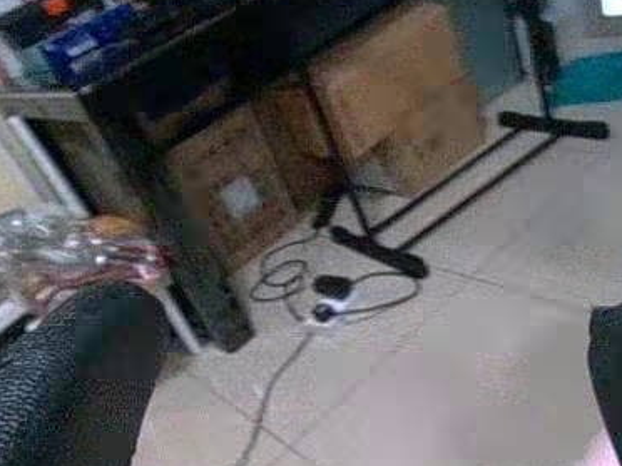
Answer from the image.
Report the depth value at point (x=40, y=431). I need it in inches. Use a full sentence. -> Point (x=40, y=431) has a depth from the camera of 2.6 in.
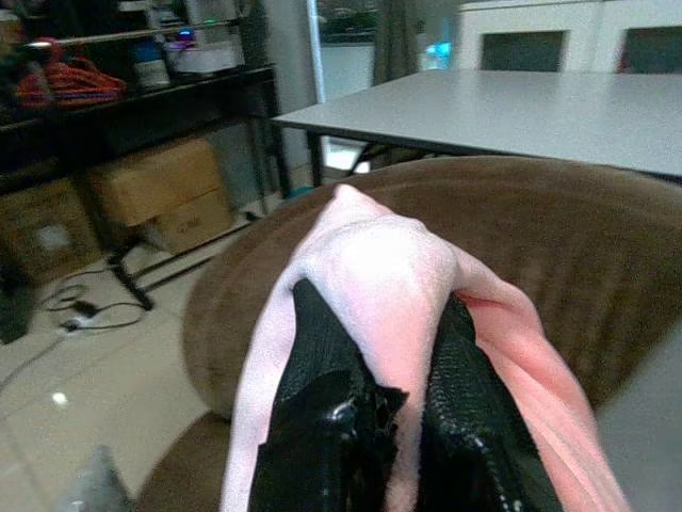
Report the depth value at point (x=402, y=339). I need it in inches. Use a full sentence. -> Point (x=402, y=339) has a depth from the camera of 2.4 in.
